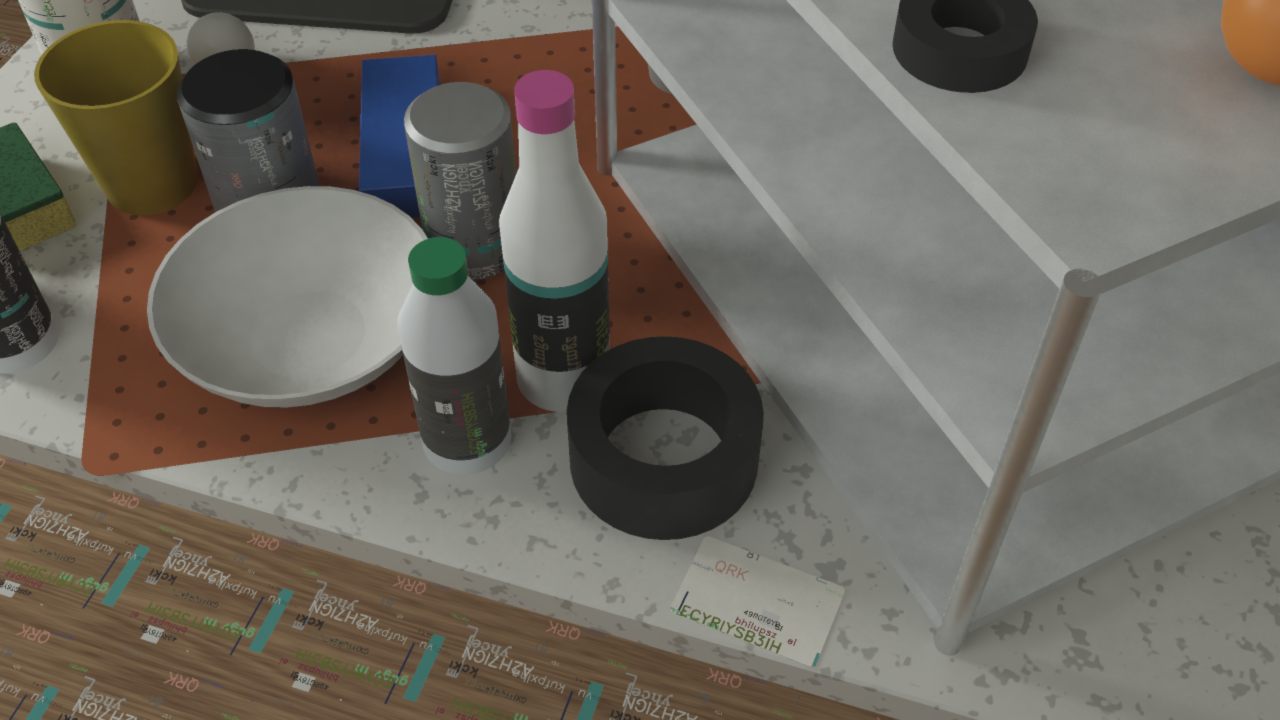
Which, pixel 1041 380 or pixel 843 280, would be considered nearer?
pixel 1041 380

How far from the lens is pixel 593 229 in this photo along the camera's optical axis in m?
0.743

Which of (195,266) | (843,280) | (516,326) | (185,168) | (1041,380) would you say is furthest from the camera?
(185,168)

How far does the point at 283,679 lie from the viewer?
1.748 m

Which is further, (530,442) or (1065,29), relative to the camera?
(530,442)

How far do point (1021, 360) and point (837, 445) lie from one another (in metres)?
0.164

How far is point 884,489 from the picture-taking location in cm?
79.4

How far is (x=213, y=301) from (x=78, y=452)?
127 mm

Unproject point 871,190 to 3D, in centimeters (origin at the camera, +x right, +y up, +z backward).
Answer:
(12.8, 9.4, -75.2)

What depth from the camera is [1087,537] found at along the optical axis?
77.3 cm

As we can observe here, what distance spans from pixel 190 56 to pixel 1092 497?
0.716m

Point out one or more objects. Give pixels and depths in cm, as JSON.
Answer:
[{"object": "can", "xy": [463, 168], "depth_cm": 83.2}]

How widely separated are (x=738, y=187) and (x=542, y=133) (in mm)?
291

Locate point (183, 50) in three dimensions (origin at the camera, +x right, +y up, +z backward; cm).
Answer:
(-36.1, 24.5, -107.2)

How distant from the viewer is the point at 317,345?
874 millimetres

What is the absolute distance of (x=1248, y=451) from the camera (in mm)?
811

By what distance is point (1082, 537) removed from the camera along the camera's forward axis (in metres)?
0.773

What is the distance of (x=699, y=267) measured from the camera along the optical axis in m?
0.906
